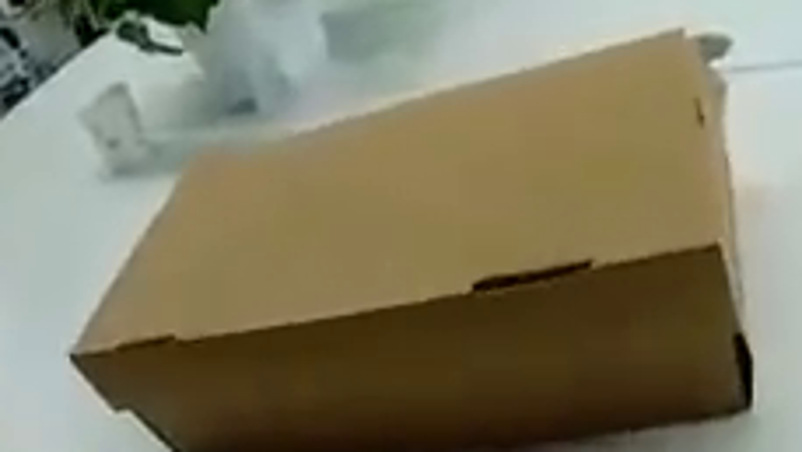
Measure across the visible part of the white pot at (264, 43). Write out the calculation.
Real size ≈ 13.8 cm
Edge pixels: (209, 78), (319, 10)
Size in the image = √((319 − 209)² + (78 − 10)²) = 129 px
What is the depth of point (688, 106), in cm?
28.2
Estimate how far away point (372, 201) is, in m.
0.312
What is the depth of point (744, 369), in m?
0.257
